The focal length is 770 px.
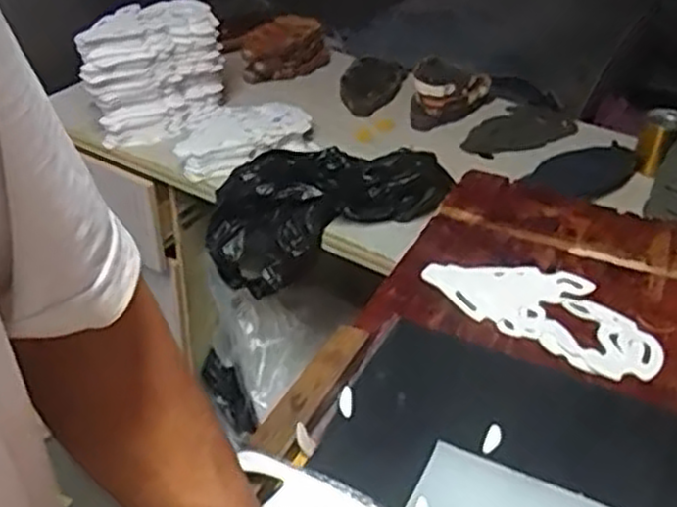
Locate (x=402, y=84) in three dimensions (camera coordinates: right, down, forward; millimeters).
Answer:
(121, -322, 1465)

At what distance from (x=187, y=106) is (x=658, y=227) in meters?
0.831

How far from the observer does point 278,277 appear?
1.127 metres

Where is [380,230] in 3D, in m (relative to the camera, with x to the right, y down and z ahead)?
(0.062, -0.034, 1.120)

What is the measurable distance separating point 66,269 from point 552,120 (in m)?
1.231

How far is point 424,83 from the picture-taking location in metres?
1.427

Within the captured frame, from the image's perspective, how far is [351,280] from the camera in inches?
56.74

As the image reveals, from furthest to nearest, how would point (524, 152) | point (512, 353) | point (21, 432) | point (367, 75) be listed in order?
point (367, 75) → point (524, 152) → point (512, 353) → point (21, 432)

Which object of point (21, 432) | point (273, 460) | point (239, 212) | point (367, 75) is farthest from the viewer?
point (367, 75)

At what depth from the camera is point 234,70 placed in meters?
1.520

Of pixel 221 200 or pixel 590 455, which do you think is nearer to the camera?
pixel 590 455

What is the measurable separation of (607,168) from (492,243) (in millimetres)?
496

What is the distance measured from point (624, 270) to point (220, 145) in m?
0.666

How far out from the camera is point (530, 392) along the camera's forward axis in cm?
67.9

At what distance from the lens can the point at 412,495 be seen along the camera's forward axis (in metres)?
0.561

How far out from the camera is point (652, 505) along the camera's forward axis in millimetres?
562

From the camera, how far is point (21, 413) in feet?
1.149

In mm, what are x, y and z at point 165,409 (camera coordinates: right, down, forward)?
(-93, 83, 409)

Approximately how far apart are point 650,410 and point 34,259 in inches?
21.06

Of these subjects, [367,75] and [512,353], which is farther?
[367,75]

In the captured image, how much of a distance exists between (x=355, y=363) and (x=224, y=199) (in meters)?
0.549

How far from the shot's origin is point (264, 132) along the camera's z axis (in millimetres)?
1262

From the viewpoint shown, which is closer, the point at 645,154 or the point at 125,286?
the point at 125,286
